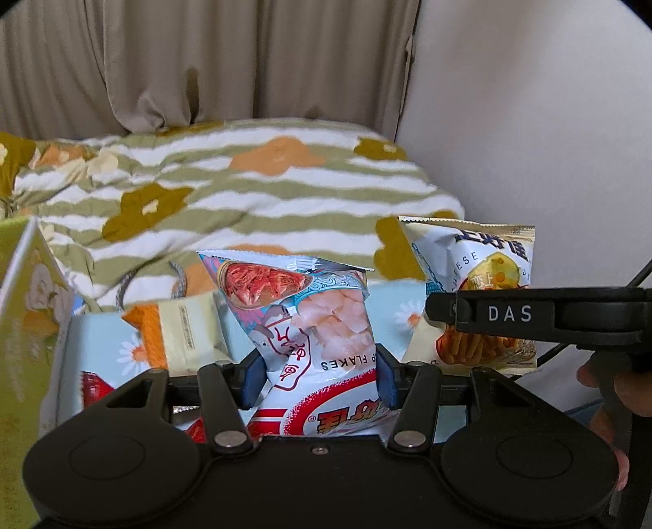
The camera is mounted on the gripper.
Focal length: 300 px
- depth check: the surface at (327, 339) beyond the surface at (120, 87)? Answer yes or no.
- no
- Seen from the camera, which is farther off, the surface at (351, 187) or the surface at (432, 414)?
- the surface at (351, 187)
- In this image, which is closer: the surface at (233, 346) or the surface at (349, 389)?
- the surface at (349, 389)
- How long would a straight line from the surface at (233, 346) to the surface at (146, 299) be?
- approximately 342 millimetres
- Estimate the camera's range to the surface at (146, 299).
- approximately 506 millimetres
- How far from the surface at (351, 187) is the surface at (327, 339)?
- approximately 733 millimetres
